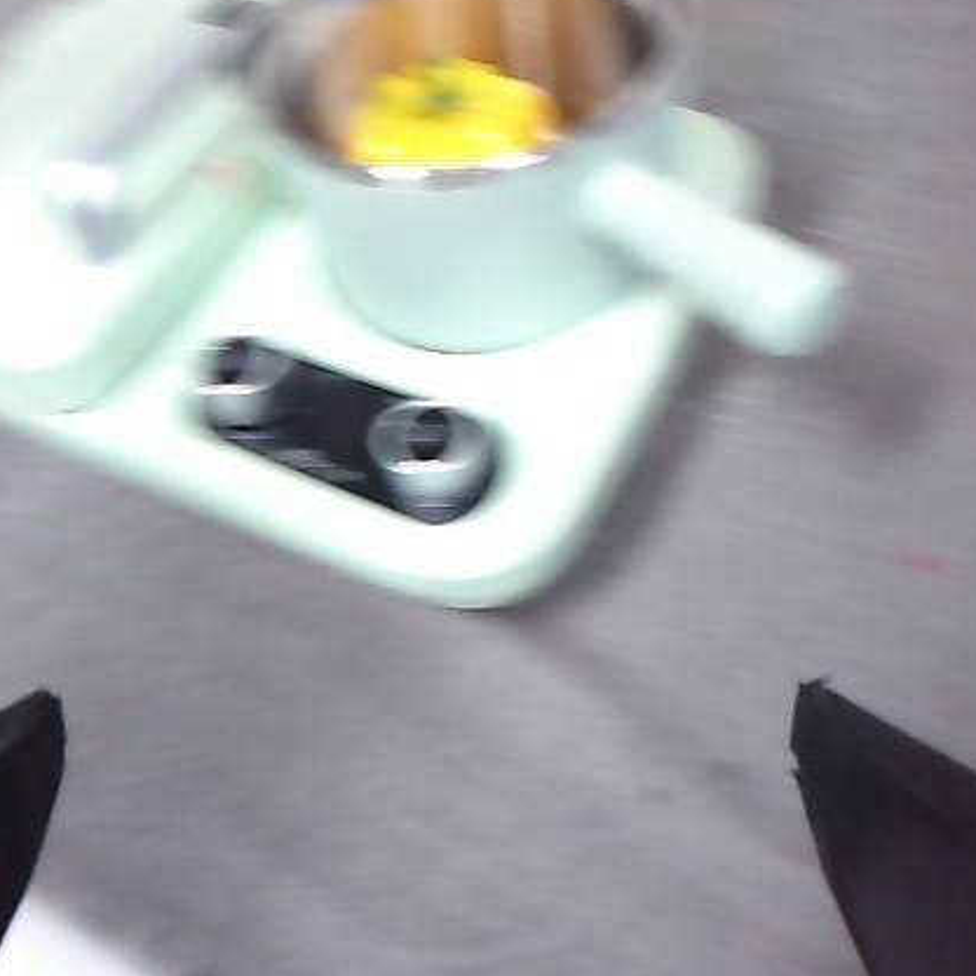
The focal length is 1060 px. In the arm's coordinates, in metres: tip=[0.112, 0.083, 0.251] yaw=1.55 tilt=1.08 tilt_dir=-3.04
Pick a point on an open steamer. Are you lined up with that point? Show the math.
Open steamer: pixel (477, 170)
Going straight down, the gripper lands: below the image
Offset right in the image ~ -0.005 m
Offset up in the image ~ 0.232 m
Image right, in the arm's axes = (cos(yaw), sin(yaw)) = (cos(1.55), sin(1.55)) = (0.021, 1.000)
Image up, in the arm's axes = (-sin(yaw), cos(yaw)) = (-1.000, 0.021)
Move = offset right * image right + offset up * image up = -0.005 * (0.021, 1.000) + 0.232 * (-1.000, 0.021) = (-0.232, 0.000) m
New position = tip + move = (0.112, 0.083) + (-0.232, 0.000) = (-0.120, 0.083) m
Length of the move = sqrt((-0.232)**2 + 0.000**2) = 0.232 m
Lined up (within 0.02 m)? 0.232 >= 0.02, so no
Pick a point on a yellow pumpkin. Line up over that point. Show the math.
Yellow pumpkin: pixel (451, 113)
Going straight down, the gripper lands: below the image
Offset right in the image ~ -0.017 m
Offset up in the image ~ 0.312 m
Image right, in the arm's axes = (cos(yaw), sin(yaw)) = (cos(1.55), sin(1.55)) = (0.021, 1.000)
Image up, in the arm's axes = (-sin(yaw), cos(yaw)) = (-1.000, 0.021)
Move = offset right * image right + offset up * image up = -0.017 * (0.021, 1.000) + 0.312 * (-1.000, 0.021) = (-0.312, -0.010) m
New position = tip + move = (0.112, 0.083) + (-0.312, -0.010) = (-0.200, 0.073) m
Length of the move = sqrt((-0.312)**2 + (-0.010)**2) = 0.312 m
Lined up before moving (within 0.02 m)? 0.312 >= 0.02, so no
